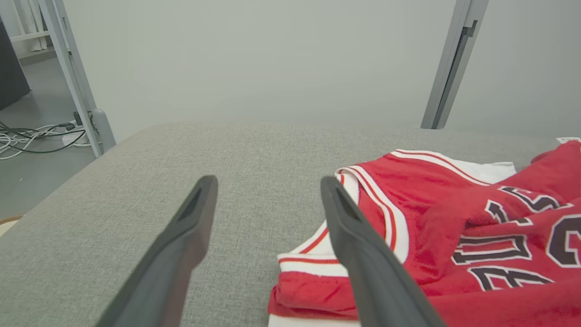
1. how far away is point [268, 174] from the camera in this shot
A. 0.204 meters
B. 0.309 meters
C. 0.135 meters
B.
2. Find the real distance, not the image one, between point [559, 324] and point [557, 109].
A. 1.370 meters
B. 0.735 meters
B.
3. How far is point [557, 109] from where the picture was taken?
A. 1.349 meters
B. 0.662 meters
B.
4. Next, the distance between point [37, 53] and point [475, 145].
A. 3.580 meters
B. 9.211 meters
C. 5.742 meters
A.
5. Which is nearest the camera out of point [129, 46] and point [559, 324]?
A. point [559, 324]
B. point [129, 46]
A.
